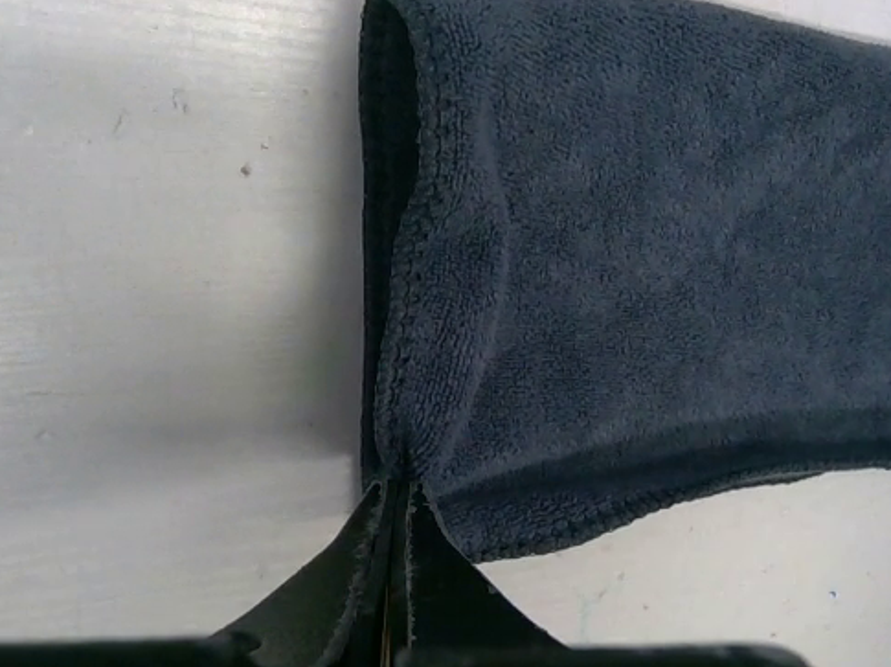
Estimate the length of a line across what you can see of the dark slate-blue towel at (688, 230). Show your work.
Physical size ~ 13.7 cm
Opposite edges: (688, 0), (688, 497)
Size in the image = 497 - 0 = 497 px
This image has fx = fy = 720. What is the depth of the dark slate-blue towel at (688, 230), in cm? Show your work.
Depth = focal length * physical size / size in the image = 720 * 13.7 / 497 = 19.8 cm
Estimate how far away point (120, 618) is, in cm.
17.8
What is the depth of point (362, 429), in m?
0.181
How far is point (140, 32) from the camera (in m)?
0.137
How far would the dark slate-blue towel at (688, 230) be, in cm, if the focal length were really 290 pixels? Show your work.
Depth = focal length * physical size / size in the image = 290 * 13.7 / 497 = 8.0 cm
